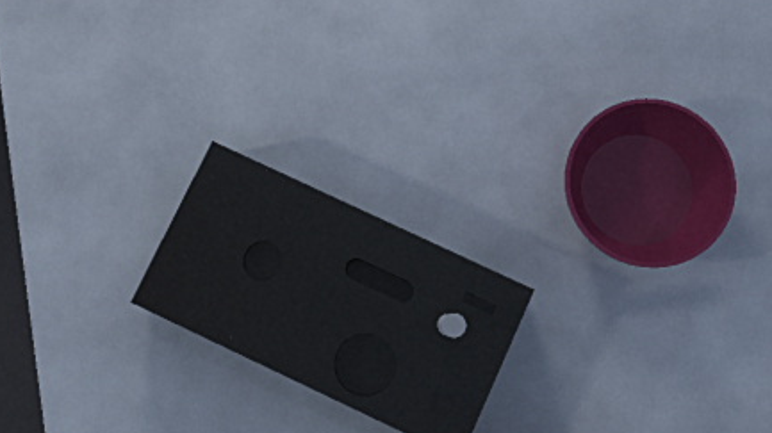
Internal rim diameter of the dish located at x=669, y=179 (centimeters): 8.9 cm
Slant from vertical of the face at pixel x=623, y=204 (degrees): 90 degrees
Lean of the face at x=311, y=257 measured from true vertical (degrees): 90 degrees
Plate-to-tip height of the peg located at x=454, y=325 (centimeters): 5.5 cm
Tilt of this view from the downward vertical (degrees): 6 degrees
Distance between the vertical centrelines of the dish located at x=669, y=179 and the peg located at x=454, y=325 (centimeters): 13.7 cm
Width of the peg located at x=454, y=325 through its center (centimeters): 1.1 cm
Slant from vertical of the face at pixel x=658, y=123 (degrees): 28 degrees
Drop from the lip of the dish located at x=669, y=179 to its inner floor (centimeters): 3.0 cm
